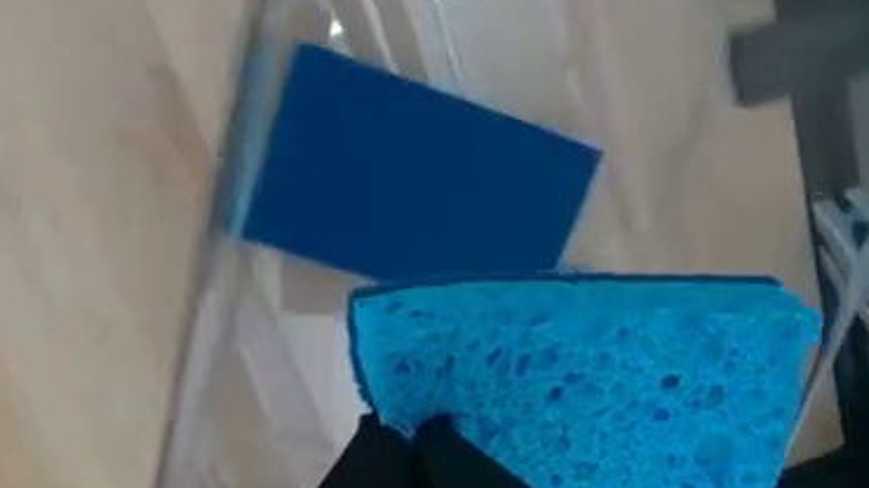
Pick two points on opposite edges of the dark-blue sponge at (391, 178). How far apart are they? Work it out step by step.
Real span ≈ 10.3 cm
Edges: (270, 138), (568, 237)
Apparent span = sqrt((568 - 270)^2 + (237 - 138)^2) = 314 px
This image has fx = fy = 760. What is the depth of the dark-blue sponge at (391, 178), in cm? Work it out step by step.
Distance = focal length * real span / apparent span = 760 * 10.3 / 314 = 24.9 cm
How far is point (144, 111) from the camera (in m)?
0.243
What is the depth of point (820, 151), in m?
0.272
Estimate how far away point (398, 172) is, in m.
0.243
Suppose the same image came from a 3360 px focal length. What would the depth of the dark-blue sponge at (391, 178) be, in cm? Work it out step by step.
Distance = focal length * real span / apparent span = 3360 * 10.3 / 314 = 110.2 cm
